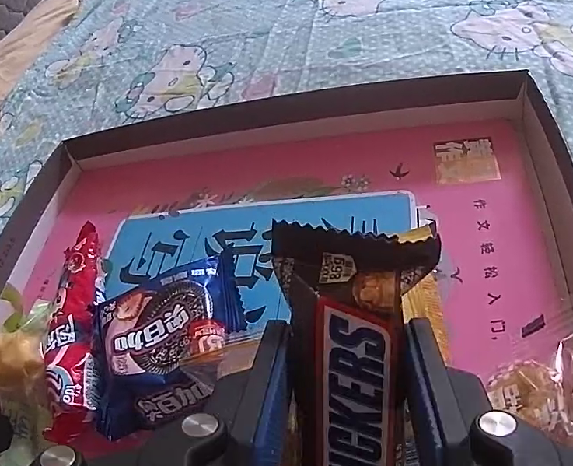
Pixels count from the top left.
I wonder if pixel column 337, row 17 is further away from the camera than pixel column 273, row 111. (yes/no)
yes
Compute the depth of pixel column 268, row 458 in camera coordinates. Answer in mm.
About 82mm from the camera.
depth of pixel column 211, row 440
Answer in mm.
I'd estimate 78mm.
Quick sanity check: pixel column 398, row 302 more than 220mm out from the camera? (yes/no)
no
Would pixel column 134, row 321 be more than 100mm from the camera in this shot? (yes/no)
yes
